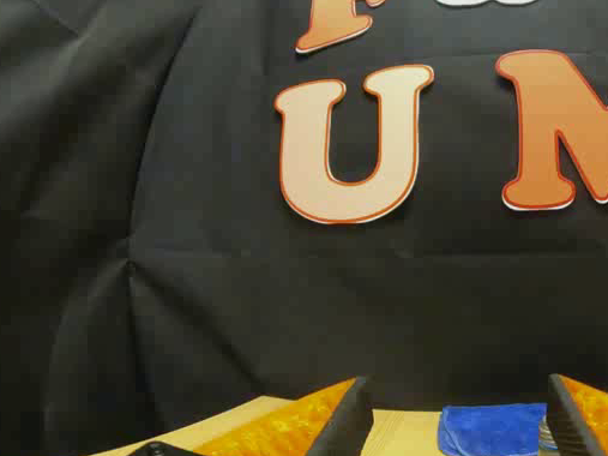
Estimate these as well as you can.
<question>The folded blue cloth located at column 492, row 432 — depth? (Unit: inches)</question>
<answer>~16.2 in</answer>
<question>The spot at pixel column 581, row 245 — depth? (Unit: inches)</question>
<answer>~18.0 in</answer>
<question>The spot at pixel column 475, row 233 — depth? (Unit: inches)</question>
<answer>~20.7 in</answer>
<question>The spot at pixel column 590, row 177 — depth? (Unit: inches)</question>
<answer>~17.7 in</answer>
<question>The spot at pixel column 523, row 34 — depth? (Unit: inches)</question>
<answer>~20.1 in</answer>
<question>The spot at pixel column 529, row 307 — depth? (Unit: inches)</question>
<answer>~19.3 in</answer>
